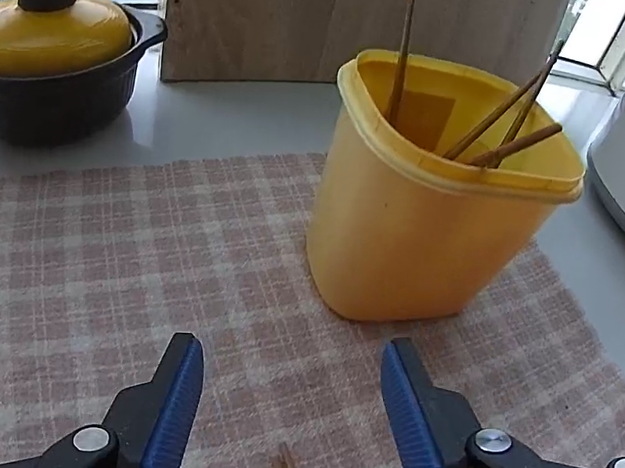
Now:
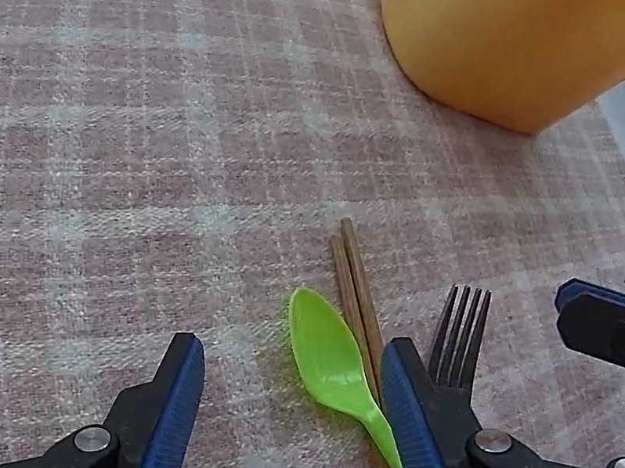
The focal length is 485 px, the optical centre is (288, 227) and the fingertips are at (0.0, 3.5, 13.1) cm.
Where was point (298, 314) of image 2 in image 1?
out of view
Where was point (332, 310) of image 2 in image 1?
out of view
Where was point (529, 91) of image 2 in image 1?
[438, 287]
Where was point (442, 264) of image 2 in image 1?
[365, 454]
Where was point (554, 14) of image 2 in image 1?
[417, 252]
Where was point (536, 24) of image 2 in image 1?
[407, 262]
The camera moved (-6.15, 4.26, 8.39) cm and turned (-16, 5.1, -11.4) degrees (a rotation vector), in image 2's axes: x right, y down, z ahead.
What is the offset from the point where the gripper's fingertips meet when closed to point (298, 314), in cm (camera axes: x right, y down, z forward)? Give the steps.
Same point in image 1: out of view, so can't triangulate
Depth ≈ 14.2 cm
Right of the camera = (x − centre x) × depth / focal length = (298 − 288) × 14.2 / 485 = 0.3 cm
Down from the camera = (y − centre y) × depth / focal length = (314 − 227) × 14.2 / 485 = 2.5 cm
Offset = (right, down, depth) − fingertips = (0.3, 2.5, 14.2) − (0.0, 3.5, 13.1) = (0.3, -1.0, 1.1) cm
Between the fingers? maybe
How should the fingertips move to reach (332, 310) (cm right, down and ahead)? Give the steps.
Same point in image 1: out of view, so can't triangulate
Depth ≈ 14.9 cm
Right of the camera = (x − centre x) × depth / focal length = (332 − 288) × 14.9 / 485 = 1.4 cm
Down from the camera = (y − centre y) × depth / focal length = (310 − 227) × 14.9 / 485 = 2.5 cm
Offset = (right, down, depth) − fingertips = (1.4, 2.5, 14.9) − (0.0, 3.5, 13.1) = (1.4, -1.0, 1.8) cm
Between the fingers? no
